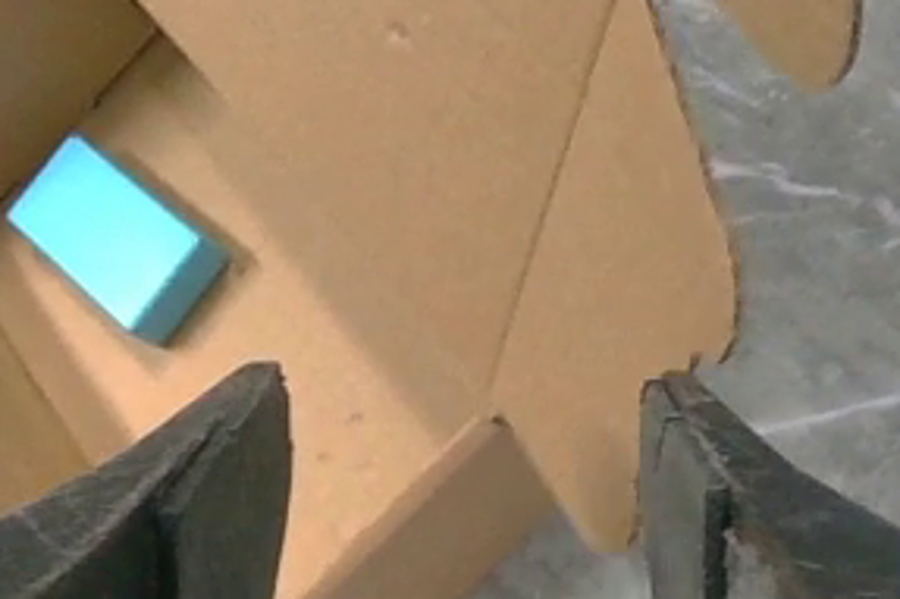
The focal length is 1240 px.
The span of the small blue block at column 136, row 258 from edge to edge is 2.9 centimeters.
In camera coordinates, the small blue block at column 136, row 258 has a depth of 30.2 centimeters.
